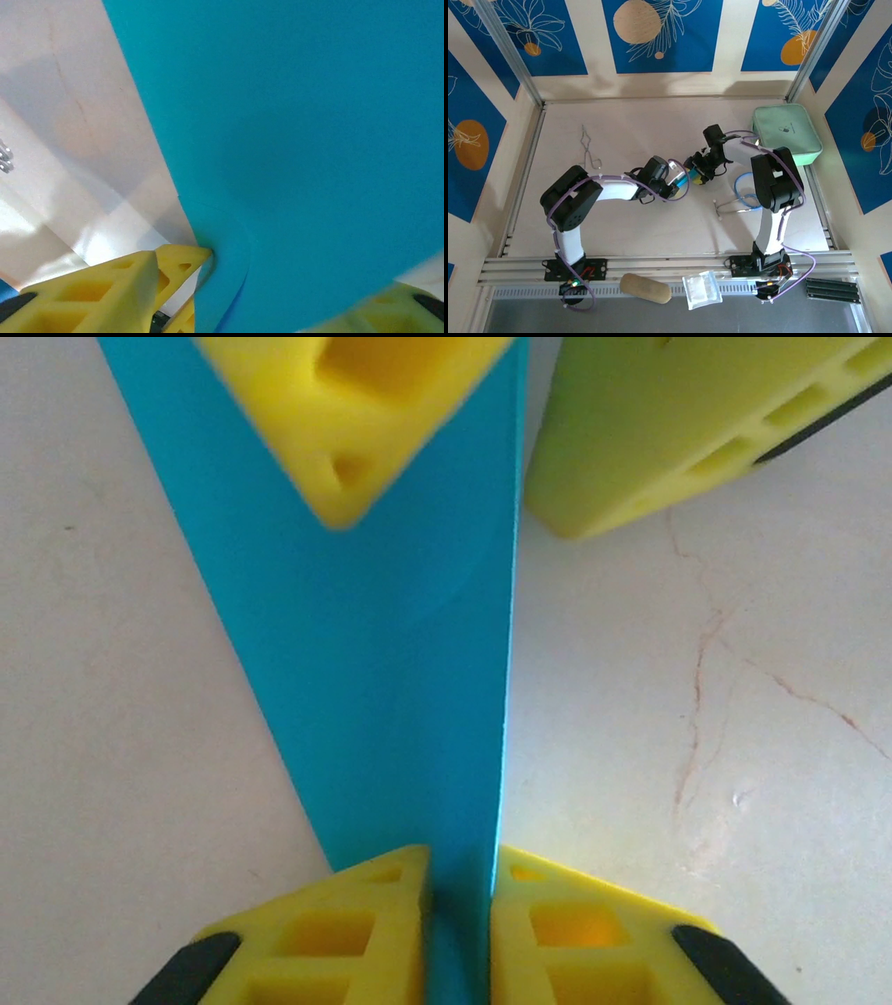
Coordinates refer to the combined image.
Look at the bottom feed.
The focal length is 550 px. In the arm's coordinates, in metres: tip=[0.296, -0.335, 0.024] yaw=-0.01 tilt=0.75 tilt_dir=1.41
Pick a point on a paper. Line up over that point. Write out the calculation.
Paper: pixel (391, 657)
Where the gripper would land: (455, 874)
Offset right in the picture: about -0.011 m
Offset up in the picture: about 0.040 m
Picture right, in the arm's axes = (cos(yaw), sin(yaw)) = (cos(-0.01), sin(-0.01)) = (1.000, -0.010)
Picture up, in the arm's axes = (-sin(yaw), cos(yaw)) = (0.010, 1.000)
Move = offset right * picture right + offset up * picture up = -0.011 * (1.000, -0.010) + 0.040 * (0.010, 1.000) = (-0.011, 0.040) m
Target = tip + move = (0.296, -0.335) + (-0.011, 0.040) = (0.285, -0.295) m
Length of the move = sqrt((-0.011)^2 + 0.040^2) = 0.041 m
Lined up already (within 0.02 m)? 0.041 >= 0.02, so no
